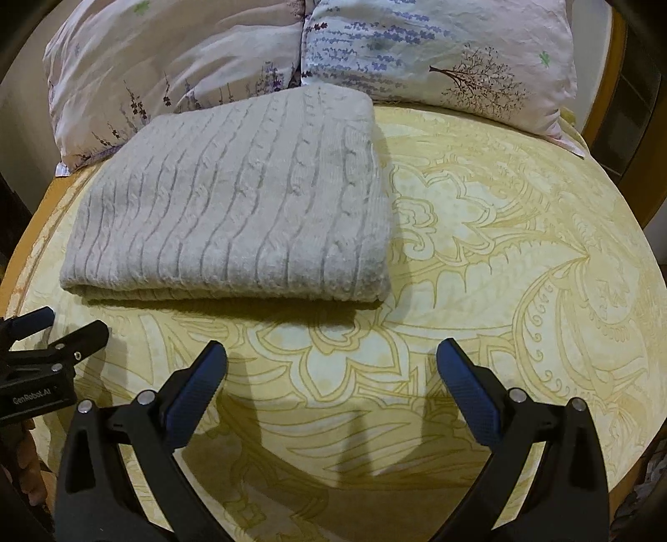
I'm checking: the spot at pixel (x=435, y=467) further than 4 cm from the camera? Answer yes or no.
yes
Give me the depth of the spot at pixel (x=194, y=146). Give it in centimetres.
13.4 cm
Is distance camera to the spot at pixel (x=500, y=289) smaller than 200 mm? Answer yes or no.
yes
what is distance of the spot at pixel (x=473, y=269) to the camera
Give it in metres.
0.137 m
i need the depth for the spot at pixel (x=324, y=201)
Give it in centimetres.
11.1 cm
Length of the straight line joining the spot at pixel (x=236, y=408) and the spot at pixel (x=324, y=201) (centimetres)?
10.3 cm
